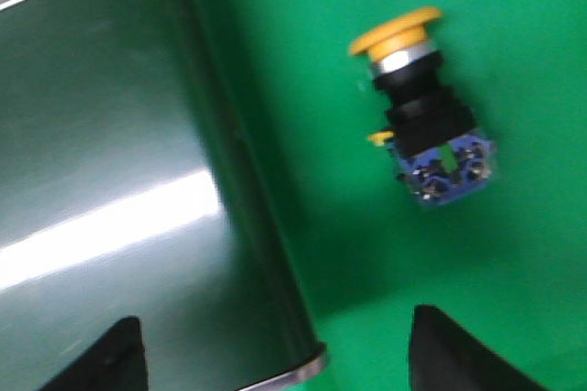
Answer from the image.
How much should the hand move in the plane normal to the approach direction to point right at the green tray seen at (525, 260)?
Right 111 millimetres, down 41 millimetres.
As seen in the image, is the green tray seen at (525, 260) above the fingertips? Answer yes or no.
Yes.
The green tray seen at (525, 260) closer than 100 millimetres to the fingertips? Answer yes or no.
No.
